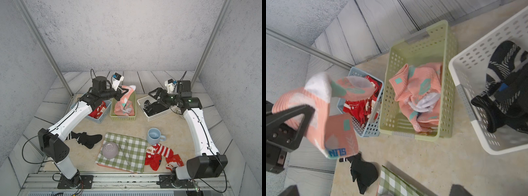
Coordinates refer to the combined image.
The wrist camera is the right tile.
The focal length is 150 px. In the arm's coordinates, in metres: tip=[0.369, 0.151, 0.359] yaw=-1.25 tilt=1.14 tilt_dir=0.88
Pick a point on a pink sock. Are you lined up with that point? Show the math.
Pink sock: at (319, 106)
Where the gripper would land if lowered straight down: (508, 179)
Error right in the image ≈ -0.113 m
Error up in the image ≈ 0.083 m
Image right, in the arm's axes = (cos(yaw), sin(yaw)) = (cos(-1.25), sin(-1.25)) = (0.315, -0.949)
Image up, in the arm's axes = (-sin(yaw), cos(yaw)) = (0.949, 0.315)
Move = error right * image right + error up * image up = -0.113 * (0.315, -0.949) + 0.083 * (0.949, 0.315) = (0.043, 0.133) m
Goal = tip + move = (0.369, 0.151) + (0.043, 0.133) = (0.412, 0.284) m
Length of the move = sqrt(0.043^2 + 0.133^2) = 0.140 m
Lined up (within 0.02 m)? 0.140 >= 0.02, so no
